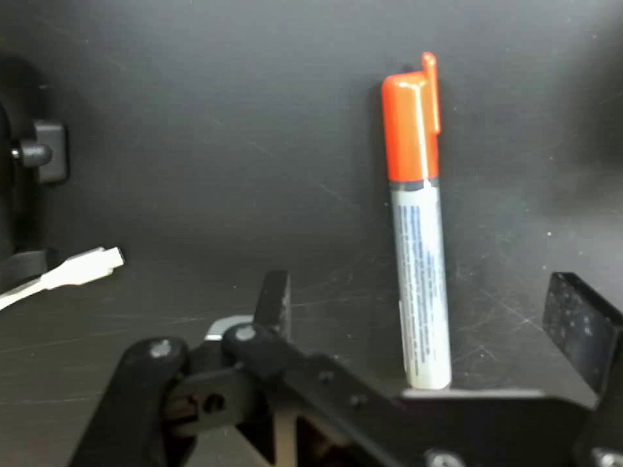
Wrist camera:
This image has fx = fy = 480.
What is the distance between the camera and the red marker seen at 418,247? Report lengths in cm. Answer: Around 17.5 cm
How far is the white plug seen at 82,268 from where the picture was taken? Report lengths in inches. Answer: Around 8.0 in
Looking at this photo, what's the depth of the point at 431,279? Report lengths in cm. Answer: Around 17.8 cm
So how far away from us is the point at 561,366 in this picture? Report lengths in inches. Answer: Around 7.9 in
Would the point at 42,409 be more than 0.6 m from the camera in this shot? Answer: No
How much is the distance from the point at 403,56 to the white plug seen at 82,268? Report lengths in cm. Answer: Around 15.4 cm
